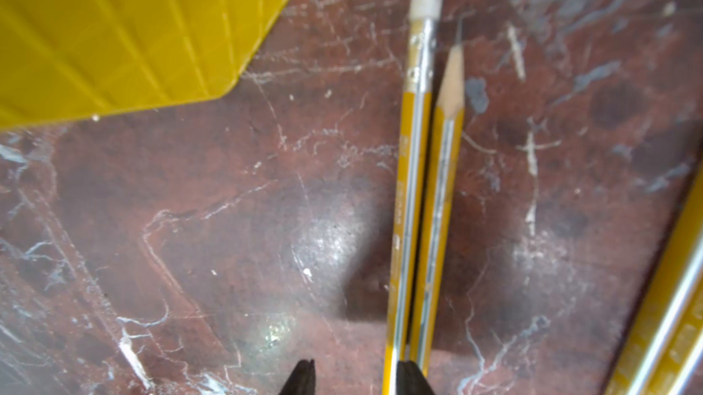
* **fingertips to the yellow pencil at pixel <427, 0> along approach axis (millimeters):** 15
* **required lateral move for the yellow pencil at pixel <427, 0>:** right
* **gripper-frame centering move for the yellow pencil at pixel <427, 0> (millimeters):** 16 right; 99 up
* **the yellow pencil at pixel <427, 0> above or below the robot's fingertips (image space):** above
